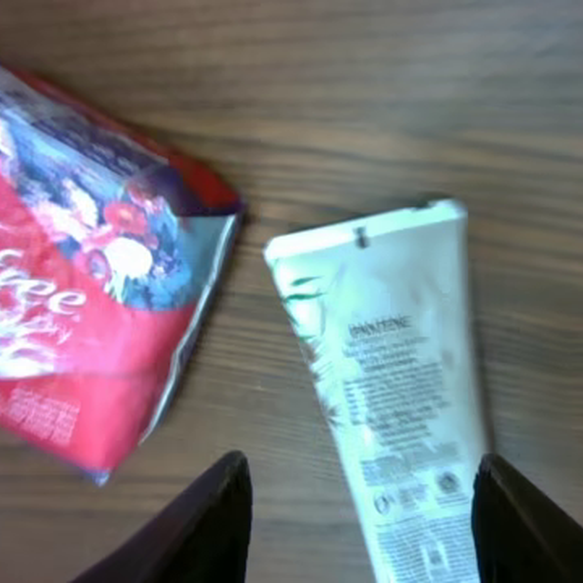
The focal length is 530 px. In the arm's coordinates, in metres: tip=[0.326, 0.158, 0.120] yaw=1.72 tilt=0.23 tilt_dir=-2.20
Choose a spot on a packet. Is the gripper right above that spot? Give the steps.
Packet: at (42, 229)
Spot straight below the gripper: (406, 314)
Error right in the picture ~ -0.118 m
Error up in the picture ~ 0.032 m
Picture right, in the arm's axes = (cos(yaw), sin(yaw)) = (cos(1.72), sin(1.72)) = (-0.149, 0.989)
Picture up, in the arm's axes = (-sin(yaw), cos(yaw)) = (-0.989, -0.149)
Move = error right * picture right + error up * picture up = -0.118 * (-0.149, 0.989) + 0.032 * (-0.989, -0.149) = (-0.014, -0.121) m
New position = tip + move = (0.326, 0.158) + (-0.014, -0.121) = (0.312, 0.037) m
Length of the move = sqrt((-0.014)**2 + (-0.121)**2) = 0.122 m
Lined up (within 0.02 m)? 0.122 >= 0.02, so no
